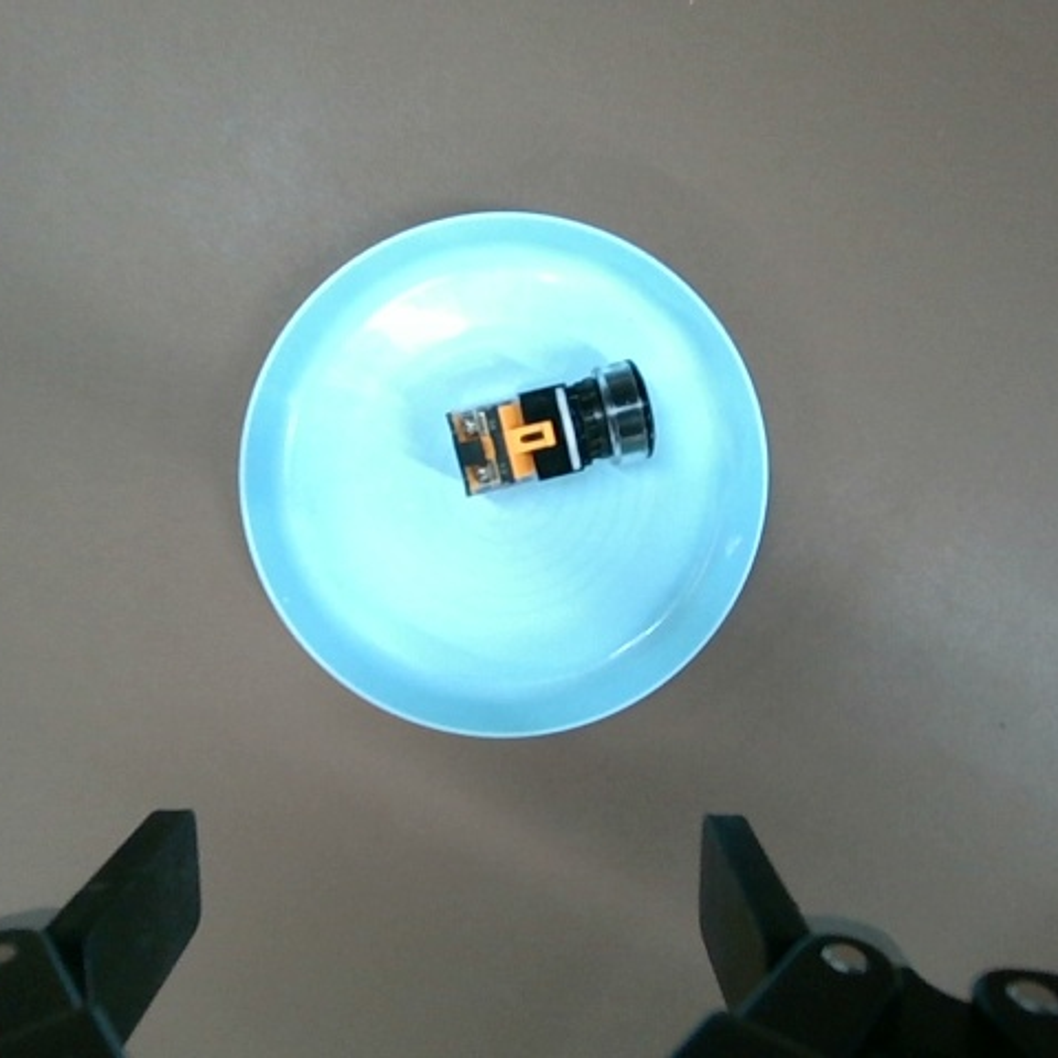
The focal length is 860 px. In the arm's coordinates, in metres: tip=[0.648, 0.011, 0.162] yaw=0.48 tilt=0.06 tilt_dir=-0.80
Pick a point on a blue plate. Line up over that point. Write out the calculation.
Blue plate: at (366, 620)
Where the gripper would land: (468, 641)
Error right in the picture ≈ -0.038 m
Error up in the picture ≈ 0.010 m
Picture right, in the arm's axes = (cos(yaw), sin(yaw)) = (cos(0.48), sin(0.48)) = (0.887, 0.462)
Picture up, in the arm's axes = (-sin(yaw), cos(yaw)) = (-0.462, 0.887)
Move = error right · picture right + error up · picture up = -0.038 · (0.887, 0.462) + 0.010 · (-0.462, 0.887) = (-0.038, -0.009) m
Target = tip + move = (0.648, 0.011) + (-0.038, -0.009) = (0.610, 0.002) m
Distance to move = √((-0.038)² + (-0.009)²) = 0.039 m
Lined up before moving (within 0.02 m)? 0.039 ≥ 0.02, so no
